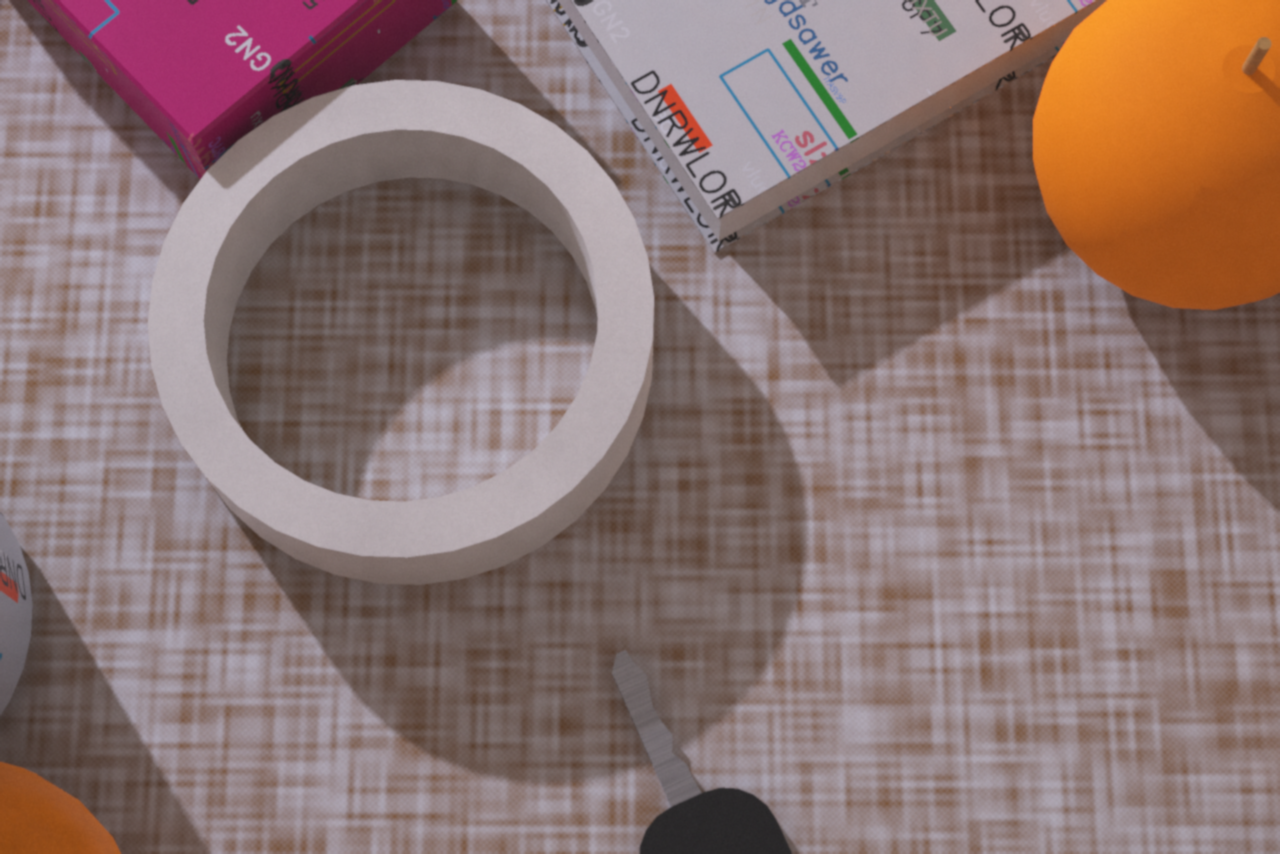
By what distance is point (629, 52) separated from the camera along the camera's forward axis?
1.422ft

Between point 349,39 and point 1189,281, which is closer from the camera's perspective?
point 1189,281

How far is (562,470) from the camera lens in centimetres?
40.4

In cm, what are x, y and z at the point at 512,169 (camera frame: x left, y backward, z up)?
(2.5, -42.7, 5.1)

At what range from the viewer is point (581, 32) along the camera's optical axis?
453mm

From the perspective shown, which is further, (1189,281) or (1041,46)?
(1041,46)

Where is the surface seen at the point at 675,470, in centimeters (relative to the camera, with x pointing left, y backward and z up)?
(-0.7, -42.9, -0.9)

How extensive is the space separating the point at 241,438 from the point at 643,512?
0.080 meters

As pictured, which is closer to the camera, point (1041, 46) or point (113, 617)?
point (113, 617)

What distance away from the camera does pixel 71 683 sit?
41.6 centimetres

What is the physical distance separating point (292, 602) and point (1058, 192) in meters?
0.168

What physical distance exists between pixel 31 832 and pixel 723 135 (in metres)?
0.187

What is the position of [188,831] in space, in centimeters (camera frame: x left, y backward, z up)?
(8.6, -40.8, -7.7)

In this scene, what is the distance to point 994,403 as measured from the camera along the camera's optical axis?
43.3 centimetres

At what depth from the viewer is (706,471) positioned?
429mm

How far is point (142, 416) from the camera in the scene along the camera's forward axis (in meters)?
0.432

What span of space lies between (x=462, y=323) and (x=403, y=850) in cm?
10.6

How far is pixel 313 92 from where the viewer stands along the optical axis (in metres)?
0.439

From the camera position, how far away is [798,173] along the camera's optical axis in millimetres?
432

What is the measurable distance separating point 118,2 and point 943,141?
17.0cm

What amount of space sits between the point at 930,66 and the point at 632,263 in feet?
0.245
